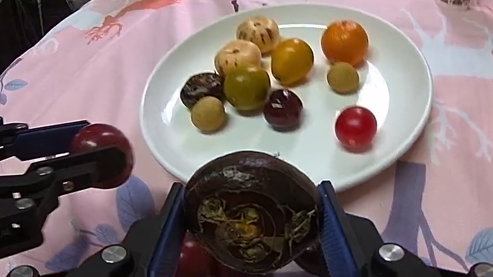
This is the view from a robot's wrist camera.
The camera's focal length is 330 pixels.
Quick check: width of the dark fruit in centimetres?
About 4.4 centimetres.
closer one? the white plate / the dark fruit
The dark fruit is nearer the lens.
